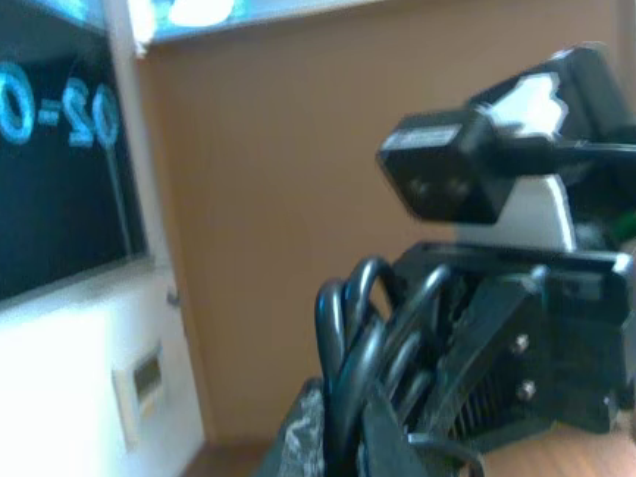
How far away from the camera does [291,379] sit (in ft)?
3.120

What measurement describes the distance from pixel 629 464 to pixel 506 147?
2.611ft

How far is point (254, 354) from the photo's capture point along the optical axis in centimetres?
96.0

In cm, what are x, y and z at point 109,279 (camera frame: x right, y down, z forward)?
(-35.1, 7.0, 83.3)

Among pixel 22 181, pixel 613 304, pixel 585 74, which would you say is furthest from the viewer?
pixel 22 181

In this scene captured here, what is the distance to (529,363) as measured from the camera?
18.3cm

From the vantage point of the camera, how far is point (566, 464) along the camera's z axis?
743 mm

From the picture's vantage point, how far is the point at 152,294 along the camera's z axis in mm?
883

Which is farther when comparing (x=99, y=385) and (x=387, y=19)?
(x=387, y=19)

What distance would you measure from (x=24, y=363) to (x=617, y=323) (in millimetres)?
637

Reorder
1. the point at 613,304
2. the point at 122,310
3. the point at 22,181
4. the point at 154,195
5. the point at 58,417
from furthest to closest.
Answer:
1. the point at 154,195
2. the point at 122,310
3. the point at 22,181
4. the point at 58,417
5. the point at 613,304

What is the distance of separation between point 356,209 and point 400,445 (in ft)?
2.660

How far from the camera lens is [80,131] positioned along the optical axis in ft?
2.678

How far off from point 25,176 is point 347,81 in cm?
51.9

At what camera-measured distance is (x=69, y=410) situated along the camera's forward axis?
2.144ft

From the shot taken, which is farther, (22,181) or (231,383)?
(231,383)

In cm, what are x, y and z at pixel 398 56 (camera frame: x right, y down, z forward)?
(14.0, -31.4, 81.1)

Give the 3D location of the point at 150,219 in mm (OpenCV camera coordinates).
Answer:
(-329, -38, 966)

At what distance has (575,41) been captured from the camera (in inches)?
29.54

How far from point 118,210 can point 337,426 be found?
2.958ft

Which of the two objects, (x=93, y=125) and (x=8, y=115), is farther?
(x=93, y=125)

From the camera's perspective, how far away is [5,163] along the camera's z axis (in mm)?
661

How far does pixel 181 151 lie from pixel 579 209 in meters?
0.804
